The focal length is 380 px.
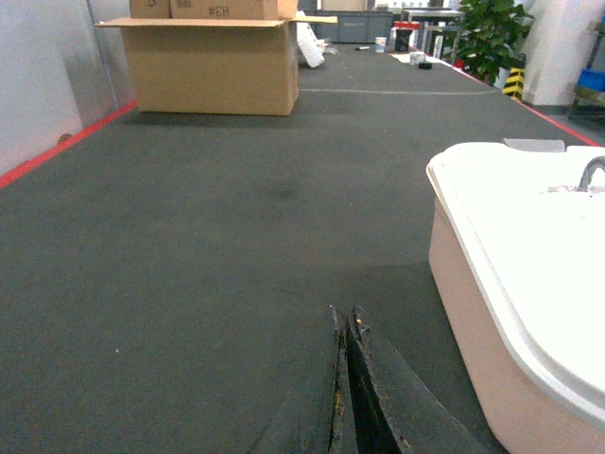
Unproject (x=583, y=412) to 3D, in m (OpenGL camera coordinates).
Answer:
(0.130, -0.084, -0.181)

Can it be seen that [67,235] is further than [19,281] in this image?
Yes

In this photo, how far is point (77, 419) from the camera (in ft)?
1.072

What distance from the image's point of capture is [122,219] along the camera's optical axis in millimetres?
611

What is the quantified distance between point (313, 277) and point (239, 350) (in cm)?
13.9

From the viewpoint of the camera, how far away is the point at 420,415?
64 millimetres

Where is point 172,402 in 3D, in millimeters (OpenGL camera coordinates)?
(-123, -149, -340)

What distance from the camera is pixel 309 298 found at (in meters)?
0.454

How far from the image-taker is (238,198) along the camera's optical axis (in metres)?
0.679

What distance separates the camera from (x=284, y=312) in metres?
0.434

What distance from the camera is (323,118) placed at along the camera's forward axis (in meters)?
1.104

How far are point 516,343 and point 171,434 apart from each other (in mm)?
273

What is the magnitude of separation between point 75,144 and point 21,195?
273mm

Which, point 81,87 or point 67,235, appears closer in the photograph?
point 67,235

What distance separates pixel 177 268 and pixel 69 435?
22.6 centimetres

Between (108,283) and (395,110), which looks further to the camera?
(395,110)

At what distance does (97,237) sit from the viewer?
566mm

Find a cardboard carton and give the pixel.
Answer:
(213, 57)
